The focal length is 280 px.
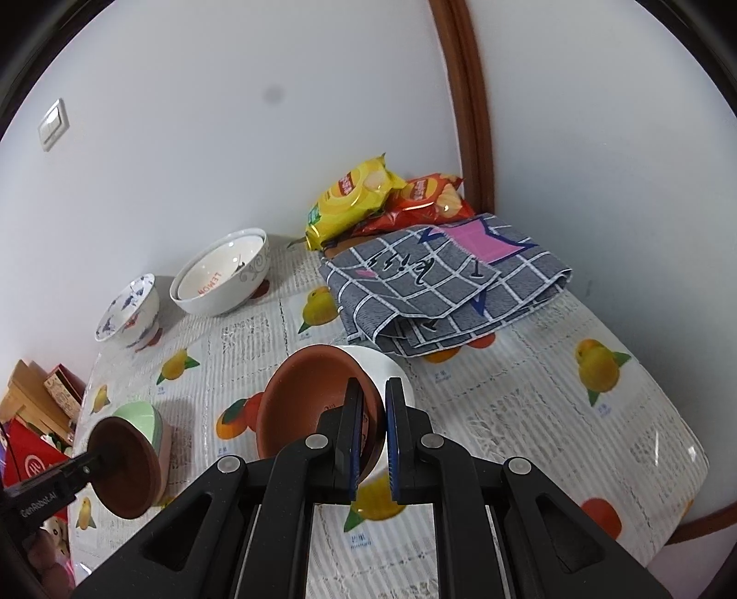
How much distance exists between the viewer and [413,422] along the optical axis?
3.64 inches

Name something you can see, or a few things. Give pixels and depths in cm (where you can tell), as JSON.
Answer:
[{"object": "lighter terracotta bowl", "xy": [303, 401], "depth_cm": 13.0}, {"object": "dark bowl", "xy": [124, 466]}]

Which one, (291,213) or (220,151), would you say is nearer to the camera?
(220,151)

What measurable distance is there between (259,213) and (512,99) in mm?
525

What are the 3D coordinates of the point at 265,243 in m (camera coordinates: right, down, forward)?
(-0.171, -0.110, 0.414)

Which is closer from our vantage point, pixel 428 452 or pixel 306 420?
pixel 428 452

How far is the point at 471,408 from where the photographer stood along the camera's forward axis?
0.239 meters

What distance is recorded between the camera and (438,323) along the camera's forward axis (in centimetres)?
28.9

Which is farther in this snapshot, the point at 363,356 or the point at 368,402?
the point at 363,356

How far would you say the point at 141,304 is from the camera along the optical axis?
1.204 ft

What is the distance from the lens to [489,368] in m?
0.262

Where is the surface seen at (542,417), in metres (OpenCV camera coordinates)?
(0.152, 0.093, 0.212)

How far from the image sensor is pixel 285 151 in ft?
1.443

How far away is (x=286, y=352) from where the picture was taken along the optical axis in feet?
1.098

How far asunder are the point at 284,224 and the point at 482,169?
1.425 feet

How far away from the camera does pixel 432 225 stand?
0.380 m

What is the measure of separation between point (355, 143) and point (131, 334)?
1.784 feet

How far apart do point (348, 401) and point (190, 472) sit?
0.917 feet
